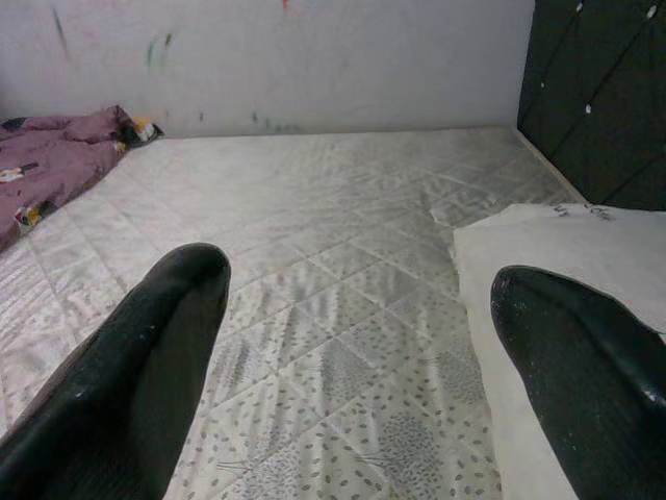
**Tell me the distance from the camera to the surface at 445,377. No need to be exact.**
53 cm

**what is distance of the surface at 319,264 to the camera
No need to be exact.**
75 cm

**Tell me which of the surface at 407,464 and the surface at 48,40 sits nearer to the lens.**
the surface at 407,464

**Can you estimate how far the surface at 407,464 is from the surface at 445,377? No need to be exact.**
13 cm

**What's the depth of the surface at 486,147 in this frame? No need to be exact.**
117 cm

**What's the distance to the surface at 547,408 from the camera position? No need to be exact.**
8 cm

